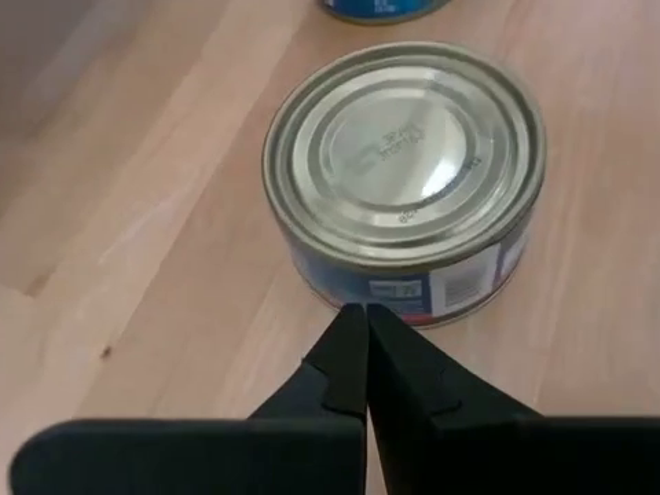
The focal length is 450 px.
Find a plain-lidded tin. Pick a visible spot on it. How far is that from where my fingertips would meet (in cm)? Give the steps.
Where the fingertips would meet: pixel (358, 329), depth ~ 11.0 cm
Plain-lidded tin: pixel (403, 158), depth ~ 12.3 cm
Ahead = object depth - fingertip depth = 12.3 - 11.0 = 1.3 cm
Right of the fingertips ~ 1.4 cm
Down from the fingertips ~ -4.5 cm
Total distance = sqrt(ahead**2 + right**2 + down**2) = sqrt(1.3**2 + 1.4**2 + (-4.5)**2) = 4.9 cm
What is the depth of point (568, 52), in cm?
18.1
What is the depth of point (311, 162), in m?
0.129
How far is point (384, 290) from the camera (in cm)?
12.1
